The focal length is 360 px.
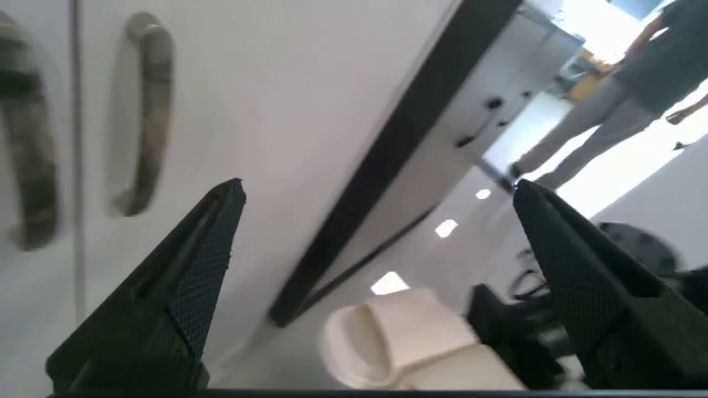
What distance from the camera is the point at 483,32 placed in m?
0.422

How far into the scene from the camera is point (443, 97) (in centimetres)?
47.9

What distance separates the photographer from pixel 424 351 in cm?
29.8

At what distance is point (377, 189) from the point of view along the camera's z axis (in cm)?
58.2
